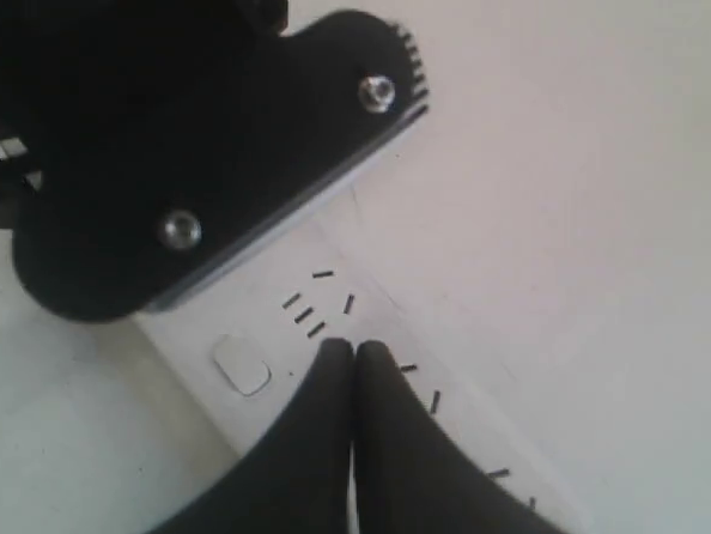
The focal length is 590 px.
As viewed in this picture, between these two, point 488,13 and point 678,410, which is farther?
point 488,13

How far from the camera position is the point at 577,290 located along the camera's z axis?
0.233 metres

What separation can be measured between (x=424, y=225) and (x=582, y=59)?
125 millimetres

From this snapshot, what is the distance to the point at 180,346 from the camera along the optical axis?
20.5 centimetres

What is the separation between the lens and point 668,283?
237mm

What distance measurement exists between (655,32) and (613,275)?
14.2 cm

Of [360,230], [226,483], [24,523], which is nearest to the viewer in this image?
[226,483]

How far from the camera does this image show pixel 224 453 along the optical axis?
19.9 cm

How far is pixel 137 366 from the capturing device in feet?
0.680

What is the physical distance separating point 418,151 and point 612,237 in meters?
0.088

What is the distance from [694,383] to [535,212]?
3.40 inches

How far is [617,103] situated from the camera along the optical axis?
0.272 meters

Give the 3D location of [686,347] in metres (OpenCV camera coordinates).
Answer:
(0.126, 0.031, 0.226)

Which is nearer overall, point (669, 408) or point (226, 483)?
point (226, 483)

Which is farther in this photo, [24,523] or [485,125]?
[485,125]

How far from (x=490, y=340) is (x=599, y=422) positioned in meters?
0.046

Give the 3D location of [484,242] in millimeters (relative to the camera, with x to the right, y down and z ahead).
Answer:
(52, -10, 238)

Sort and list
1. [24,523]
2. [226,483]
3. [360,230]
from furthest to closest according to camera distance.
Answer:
[360,230]
[24,523]
[226,483]

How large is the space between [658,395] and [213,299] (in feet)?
0.540

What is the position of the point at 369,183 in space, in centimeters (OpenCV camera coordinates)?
(0.6, -3.5, 24.3)

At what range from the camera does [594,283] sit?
0.770 ft

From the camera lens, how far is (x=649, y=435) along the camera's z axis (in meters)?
0.212

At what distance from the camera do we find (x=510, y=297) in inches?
9.04
